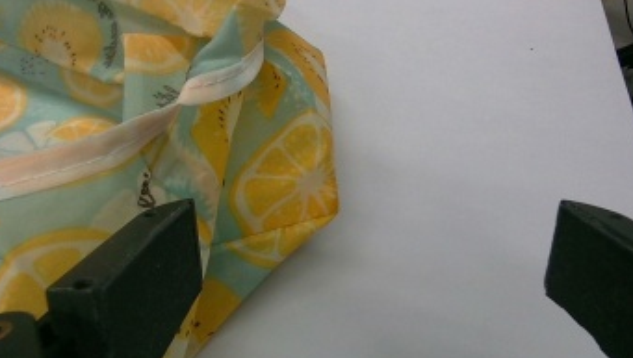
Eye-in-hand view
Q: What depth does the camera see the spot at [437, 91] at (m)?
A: 0.219m.
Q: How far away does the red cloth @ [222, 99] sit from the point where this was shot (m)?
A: Not in this picture.
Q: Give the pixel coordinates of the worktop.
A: [463, 154]
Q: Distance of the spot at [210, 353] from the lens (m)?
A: 0.138m.
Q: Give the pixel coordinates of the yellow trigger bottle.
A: No yellow trigger bottle in this image.
